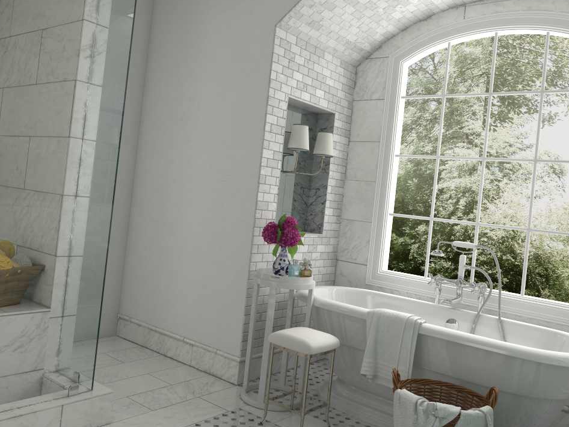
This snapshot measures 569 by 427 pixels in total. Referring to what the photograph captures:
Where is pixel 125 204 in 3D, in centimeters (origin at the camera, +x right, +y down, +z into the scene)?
(-148, -8, 495)

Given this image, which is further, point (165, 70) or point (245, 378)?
point (165, 70)

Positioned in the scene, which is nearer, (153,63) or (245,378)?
(245,378)

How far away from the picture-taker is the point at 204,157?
14.5 feet

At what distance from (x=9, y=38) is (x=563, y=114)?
833 cm

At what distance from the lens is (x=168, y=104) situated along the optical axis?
15.5 ft

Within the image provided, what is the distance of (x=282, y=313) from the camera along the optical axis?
14.5 ft

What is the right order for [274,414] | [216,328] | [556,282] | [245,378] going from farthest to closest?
[556,282] → [216,328] → [245,378] → [274,414]

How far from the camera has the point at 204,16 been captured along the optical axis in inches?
177

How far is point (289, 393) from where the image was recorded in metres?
3.62

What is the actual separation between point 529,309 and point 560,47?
248 inches

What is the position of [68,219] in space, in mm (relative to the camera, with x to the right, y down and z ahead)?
(-1192, 34, 2931)

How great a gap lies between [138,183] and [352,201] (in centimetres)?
199

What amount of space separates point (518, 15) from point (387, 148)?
1.46 meters

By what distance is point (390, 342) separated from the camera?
339cm

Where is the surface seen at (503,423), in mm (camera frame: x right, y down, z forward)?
(1281, 1226, 3186)

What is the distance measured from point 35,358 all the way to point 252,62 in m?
2.57

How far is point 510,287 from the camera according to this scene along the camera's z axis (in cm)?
890

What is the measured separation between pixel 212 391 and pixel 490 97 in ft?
10.2

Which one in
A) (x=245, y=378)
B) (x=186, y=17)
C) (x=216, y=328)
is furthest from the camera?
(x=186, y=17)

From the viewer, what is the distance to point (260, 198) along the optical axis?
4064mm

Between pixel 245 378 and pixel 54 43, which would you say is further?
pixel 245 378

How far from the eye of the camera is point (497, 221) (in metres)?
9.07
